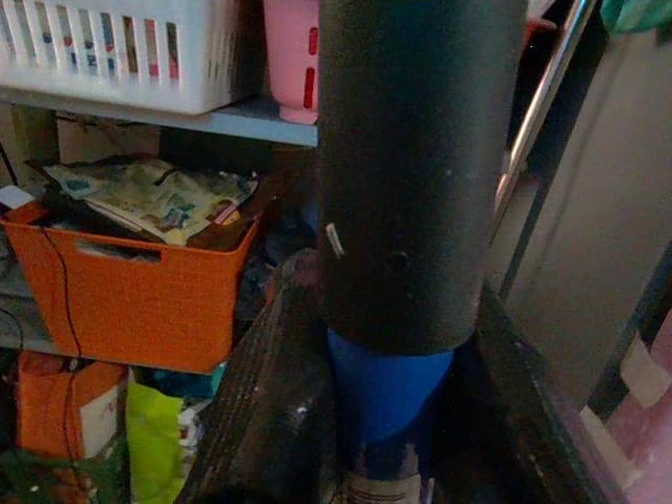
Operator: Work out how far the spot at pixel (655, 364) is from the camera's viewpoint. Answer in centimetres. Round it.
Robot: about 32 cm
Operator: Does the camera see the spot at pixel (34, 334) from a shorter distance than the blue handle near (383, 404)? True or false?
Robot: false
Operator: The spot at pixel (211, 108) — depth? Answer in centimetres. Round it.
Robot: about 43 cm
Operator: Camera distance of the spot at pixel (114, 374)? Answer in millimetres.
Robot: about 686 mm
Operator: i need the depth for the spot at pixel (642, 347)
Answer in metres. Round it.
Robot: about 0.33 m
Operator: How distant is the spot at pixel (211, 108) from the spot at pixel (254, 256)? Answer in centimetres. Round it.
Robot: about 20 cm
